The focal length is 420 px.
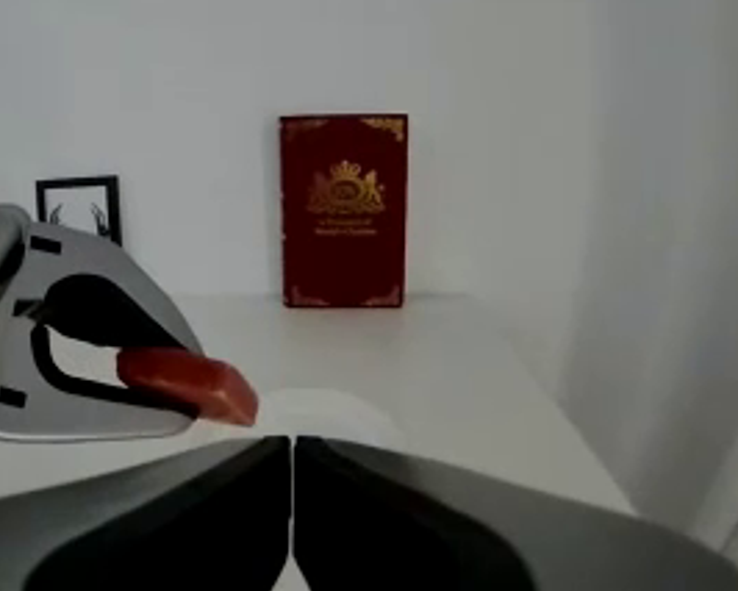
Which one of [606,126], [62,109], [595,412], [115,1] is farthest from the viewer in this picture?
[595,412]

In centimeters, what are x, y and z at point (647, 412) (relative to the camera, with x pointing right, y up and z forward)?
(56.0, -24.2, 78.5)

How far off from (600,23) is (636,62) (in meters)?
0.086

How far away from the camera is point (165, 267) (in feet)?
1.970

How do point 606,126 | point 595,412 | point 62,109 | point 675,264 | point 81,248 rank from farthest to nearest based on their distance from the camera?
point 595,412
point 675,264
point 606,126
point 62,109
point 81,248

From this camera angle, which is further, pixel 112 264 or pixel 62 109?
pixel 62 109

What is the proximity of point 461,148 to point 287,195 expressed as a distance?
10.27 inches

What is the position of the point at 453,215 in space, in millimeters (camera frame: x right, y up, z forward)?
(127, 117, 614)

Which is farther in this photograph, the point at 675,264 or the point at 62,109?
the point at 675,264

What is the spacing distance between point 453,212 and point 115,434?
54.2 centimetres

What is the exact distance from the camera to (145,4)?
460mm

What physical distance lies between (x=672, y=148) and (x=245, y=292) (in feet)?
2.414

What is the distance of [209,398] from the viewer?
0.599 ft

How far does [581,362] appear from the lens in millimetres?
725

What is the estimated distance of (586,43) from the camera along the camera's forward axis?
542 mm

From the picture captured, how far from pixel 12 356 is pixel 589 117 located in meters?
0.721

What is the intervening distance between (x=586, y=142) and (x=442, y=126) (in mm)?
233

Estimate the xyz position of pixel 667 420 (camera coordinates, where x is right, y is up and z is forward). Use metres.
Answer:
(0.621, -0.269, 0.800)

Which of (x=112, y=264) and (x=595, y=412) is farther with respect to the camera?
(x=595, y=412)

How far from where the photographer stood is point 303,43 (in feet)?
1.671

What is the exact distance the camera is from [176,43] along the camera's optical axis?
0.487 metres

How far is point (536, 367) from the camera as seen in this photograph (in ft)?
2.361

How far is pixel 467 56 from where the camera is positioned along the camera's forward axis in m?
0.537
